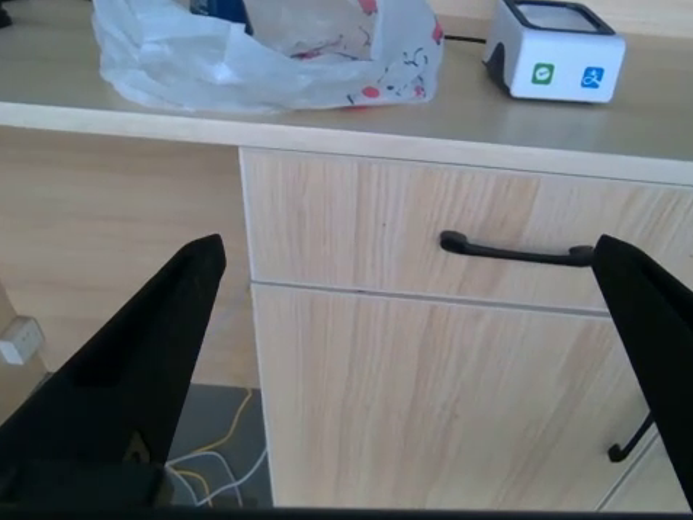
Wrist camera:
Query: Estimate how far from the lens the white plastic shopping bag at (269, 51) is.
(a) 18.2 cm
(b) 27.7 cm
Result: (b)
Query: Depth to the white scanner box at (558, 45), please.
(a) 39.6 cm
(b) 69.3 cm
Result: (a)
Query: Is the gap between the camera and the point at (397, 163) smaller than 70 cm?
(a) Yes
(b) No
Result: (a)
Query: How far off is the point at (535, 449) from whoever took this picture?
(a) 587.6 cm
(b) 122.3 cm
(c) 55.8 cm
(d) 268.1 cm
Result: (c)
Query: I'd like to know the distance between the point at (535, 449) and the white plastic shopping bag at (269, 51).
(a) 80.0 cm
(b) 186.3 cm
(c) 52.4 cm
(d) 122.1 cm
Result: (c)
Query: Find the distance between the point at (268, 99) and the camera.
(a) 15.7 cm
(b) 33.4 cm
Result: (b)
